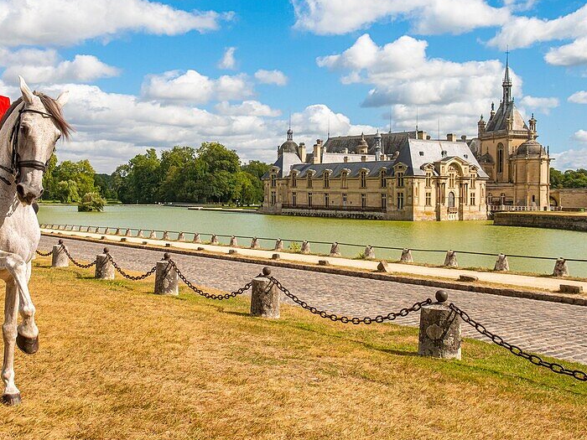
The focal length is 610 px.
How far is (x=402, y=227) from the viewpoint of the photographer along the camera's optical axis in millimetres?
67812

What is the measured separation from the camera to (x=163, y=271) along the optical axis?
43.7ft

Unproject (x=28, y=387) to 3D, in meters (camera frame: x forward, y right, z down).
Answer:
(5.89, -2.64, 1.67)

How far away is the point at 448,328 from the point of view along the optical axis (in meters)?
8.68

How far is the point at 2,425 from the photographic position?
4.96 m

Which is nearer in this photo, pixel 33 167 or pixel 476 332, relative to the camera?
pixel 33 167

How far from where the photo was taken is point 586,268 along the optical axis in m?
30.3

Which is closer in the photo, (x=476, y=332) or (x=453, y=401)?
(x=453, y=401)

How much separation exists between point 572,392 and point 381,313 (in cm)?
550

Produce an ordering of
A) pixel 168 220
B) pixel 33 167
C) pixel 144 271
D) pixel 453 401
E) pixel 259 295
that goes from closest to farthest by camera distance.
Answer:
pixel 33 167 < pixel 453 401 < pixel 259 295 < pixel 144 271 < pixel 168 220

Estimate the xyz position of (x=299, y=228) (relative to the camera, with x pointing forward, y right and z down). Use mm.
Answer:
(63123, 577, 853)

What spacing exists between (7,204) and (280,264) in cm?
1677

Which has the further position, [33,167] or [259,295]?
[259,295]

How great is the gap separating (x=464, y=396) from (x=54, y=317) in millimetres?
6110

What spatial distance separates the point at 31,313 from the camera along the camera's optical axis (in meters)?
5.10

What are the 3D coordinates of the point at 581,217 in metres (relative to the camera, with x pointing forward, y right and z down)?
(64.14, 28.62, -0.32)

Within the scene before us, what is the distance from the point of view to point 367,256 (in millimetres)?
26903

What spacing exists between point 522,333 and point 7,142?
9311 millimetres

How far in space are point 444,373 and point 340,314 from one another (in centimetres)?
468

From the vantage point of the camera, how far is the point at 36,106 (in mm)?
4943

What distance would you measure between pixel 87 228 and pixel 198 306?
32.1 meters

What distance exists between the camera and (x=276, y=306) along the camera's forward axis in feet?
36.5

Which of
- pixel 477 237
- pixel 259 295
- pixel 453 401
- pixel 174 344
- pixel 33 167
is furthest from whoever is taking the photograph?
pixel 477 237
